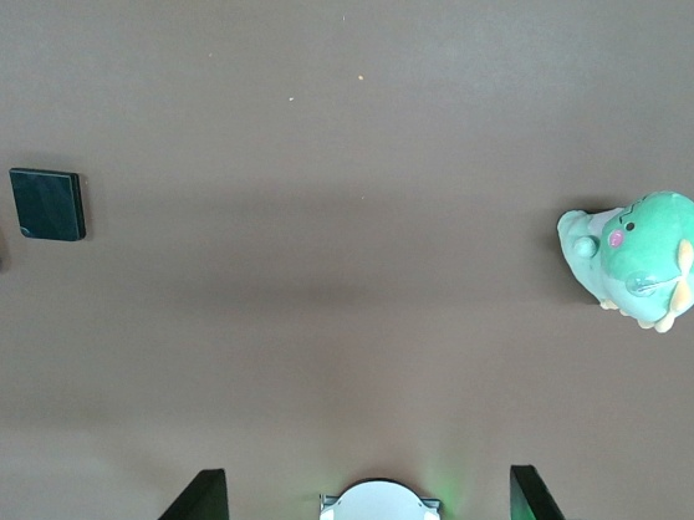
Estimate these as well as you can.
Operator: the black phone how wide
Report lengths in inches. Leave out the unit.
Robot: 3.1
